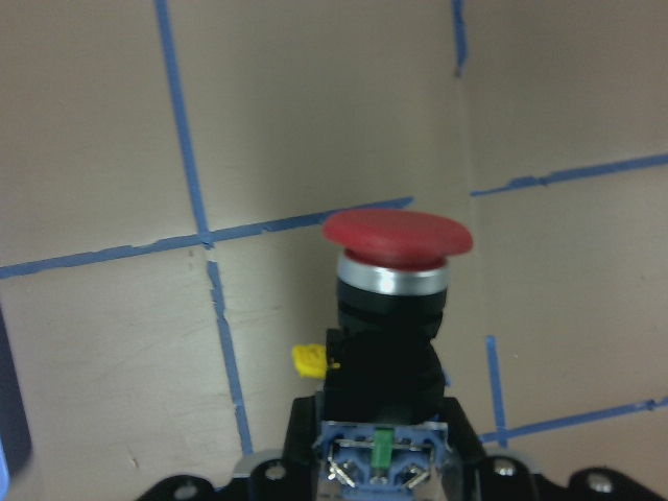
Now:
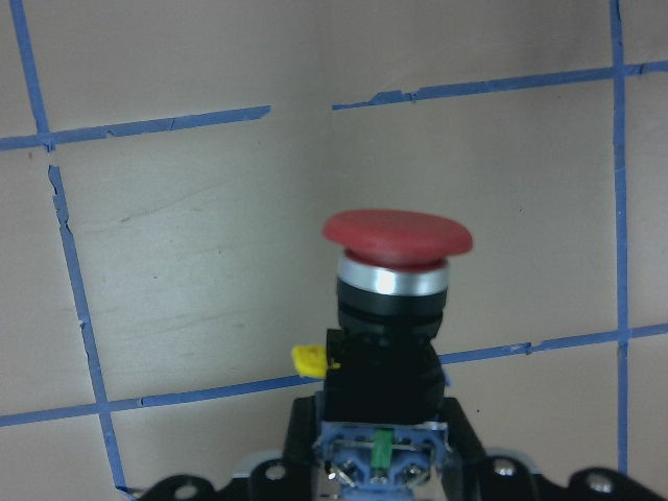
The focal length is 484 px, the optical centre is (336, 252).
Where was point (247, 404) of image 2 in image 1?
hidden
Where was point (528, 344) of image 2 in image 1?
[651, 402]
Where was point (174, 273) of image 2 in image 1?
hidden
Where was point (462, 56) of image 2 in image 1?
[589, 141]
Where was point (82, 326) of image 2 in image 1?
[237, 408]
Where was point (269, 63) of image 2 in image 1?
[412, 157]
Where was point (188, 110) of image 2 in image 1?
[337, 204]
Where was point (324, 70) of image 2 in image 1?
[462, 160]
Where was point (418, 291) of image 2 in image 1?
moved
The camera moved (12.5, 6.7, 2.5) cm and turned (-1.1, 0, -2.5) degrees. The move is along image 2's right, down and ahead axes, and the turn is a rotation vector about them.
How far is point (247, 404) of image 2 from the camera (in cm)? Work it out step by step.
Match in image 1: hidden, so can't triangulate
Depth: about 44.7 cm
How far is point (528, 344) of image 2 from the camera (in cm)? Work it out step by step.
Match in image 1: (651, 402)
Lens distortion: small
Corrected for the turn = (651, 402) rotated by (1.1, 0, 2.5) degrees = (643, 405)
Parallax in x = 643 - 528 = 115 px
Pixels from centre = 643 - 336 = 307 px
Depth = (focal length * move right - pixels from centre * move ahead) / parallax = (484 * 12.5 - 307 * 2.5) / 115 = (6050 - 767.5) / 115 = 5282.5 / 115 = 45.9 cm
